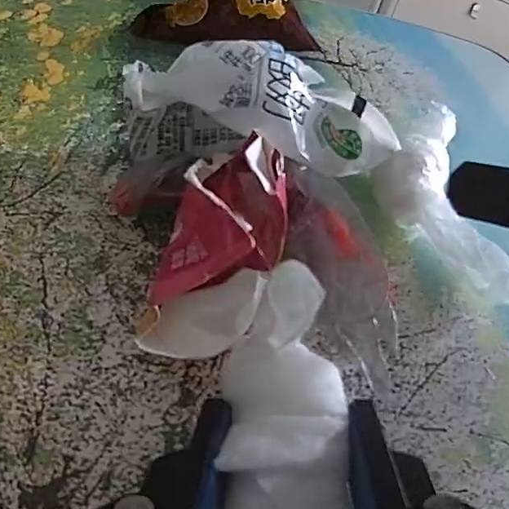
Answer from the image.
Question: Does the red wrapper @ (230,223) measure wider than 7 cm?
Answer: no

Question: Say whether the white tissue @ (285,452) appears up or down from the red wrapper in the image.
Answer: down

